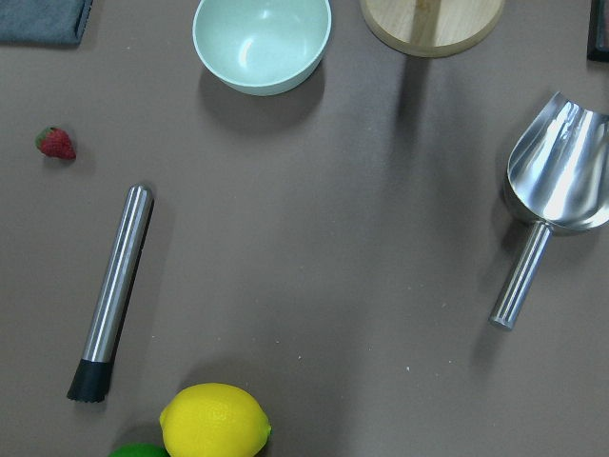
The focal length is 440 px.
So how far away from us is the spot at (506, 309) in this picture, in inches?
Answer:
13.3 inches.
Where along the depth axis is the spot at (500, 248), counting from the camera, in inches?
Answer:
15.9 inches.
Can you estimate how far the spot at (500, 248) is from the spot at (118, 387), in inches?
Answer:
14.8 inches.
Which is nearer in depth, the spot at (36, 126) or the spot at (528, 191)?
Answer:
The spot at (528, 191).
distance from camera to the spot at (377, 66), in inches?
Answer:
18.0 inches.
